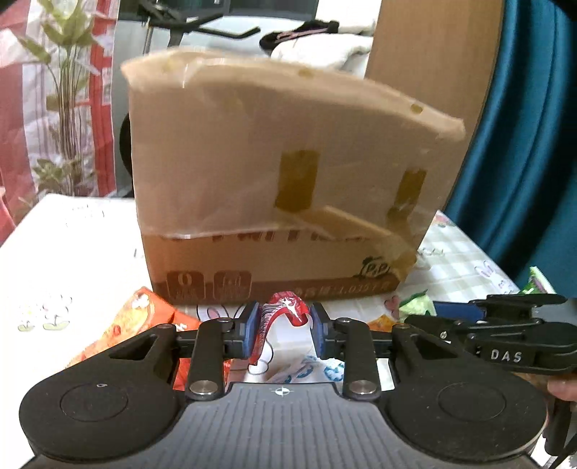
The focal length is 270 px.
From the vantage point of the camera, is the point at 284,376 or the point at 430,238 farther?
the point at 430,238

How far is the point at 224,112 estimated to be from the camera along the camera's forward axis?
153mm

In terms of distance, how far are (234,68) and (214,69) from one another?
1.3 centimetres

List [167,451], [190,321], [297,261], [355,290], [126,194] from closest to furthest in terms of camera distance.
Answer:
[167,451]
[190,321]
[297,261]
[355,290]
[126,194]

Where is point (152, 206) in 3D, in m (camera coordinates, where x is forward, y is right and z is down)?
(0.183, -0.099, -0.028)

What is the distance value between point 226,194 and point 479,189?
2.155 ft

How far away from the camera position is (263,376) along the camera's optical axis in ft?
0.713

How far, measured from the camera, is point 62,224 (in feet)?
1.050

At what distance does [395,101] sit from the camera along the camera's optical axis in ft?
0.552

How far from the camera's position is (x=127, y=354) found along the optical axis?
72 millimetres

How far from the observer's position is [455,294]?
0.345 metres

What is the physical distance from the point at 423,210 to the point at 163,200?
243 millimetres

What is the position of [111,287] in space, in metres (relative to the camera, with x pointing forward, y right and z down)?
(0.256, -0.194, 0.050)

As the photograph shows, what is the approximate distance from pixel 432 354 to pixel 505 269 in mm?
656

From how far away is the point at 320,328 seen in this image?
0.368 feet

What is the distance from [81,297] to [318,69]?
315 millimetres

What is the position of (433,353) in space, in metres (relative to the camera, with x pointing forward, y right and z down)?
(0.076, 0.051, 0.038)

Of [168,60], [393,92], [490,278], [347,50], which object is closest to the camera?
[168,60]

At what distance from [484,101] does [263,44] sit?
788mm

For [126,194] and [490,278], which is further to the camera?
[126,194]

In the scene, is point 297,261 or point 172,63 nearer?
point 172,63

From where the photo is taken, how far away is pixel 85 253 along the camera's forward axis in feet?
0.940

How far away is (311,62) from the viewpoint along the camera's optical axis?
0.647 m
